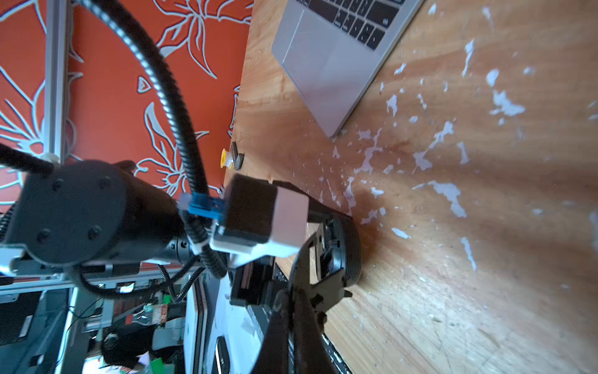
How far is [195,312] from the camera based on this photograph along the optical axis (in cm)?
67.5

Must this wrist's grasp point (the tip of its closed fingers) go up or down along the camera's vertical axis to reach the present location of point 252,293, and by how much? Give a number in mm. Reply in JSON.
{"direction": "down", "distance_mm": 33}

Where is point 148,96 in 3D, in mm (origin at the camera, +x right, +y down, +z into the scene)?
(-418, -233, 605)

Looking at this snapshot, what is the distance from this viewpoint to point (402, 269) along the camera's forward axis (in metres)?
0.17

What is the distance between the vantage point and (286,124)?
37.1 centimetres

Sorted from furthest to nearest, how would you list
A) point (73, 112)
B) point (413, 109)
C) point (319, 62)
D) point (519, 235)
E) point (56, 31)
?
1. point (73, 112)
2. point (56, 31)
3. point (319, 62)
4. point (413, 109)
5. point (519, 235)

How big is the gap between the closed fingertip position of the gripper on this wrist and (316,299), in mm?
51

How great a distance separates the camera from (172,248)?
7.56 inches

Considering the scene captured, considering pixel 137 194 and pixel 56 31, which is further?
pixel 56 31

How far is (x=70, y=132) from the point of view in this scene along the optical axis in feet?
1.78

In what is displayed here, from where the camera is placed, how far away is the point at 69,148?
54.7cm

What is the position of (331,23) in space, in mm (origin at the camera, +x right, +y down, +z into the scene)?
(51, -196, 277)

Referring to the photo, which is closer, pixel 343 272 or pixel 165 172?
pixel 343 272

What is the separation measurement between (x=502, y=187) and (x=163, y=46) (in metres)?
0.77

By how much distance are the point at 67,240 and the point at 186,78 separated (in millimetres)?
645

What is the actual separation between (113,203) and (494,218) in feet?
0.76

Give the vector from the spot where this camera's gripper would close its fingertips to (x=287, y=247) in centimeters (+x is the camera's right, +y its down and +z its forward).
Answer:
(-0.4, -1.9, 1.3)

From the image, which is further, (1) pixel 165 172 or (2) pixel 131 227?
(1) pixel 165 172

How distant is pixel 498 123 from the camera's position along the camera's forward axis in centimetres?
13.1

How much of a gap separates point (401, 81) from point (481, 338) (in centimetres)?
18.5

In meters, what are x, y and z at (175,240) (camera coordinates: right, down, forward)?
(-0.104, 0.048, 0.185)

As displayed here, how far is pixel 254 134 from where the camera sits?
50.6 cm

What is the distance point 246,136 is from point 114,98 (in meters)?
0.38

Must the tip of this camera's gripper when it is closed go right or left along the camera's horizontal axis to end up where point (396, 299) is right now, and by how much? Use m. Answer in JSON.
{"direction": "right", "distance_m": 0.085}

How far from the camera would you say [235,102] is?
0.72 metres

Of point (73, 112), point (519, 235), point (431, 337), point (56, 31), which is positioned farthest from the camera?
point (73, 112)

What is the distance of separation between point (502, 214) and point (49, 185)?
0.915 feet
